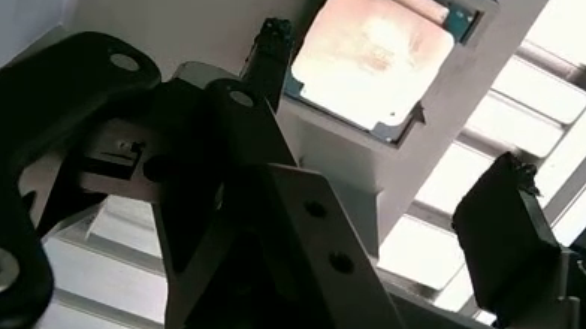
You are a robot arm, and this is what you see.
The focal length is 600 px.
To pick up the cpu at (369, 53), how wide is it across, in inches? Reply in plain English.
The physical width of the cpu at (369, 53) comes out to 1.7 in.
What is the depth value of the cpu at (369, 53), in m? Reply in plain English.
In this image, the depth of the cpu at (369, 53) is roughly 0.191 m.
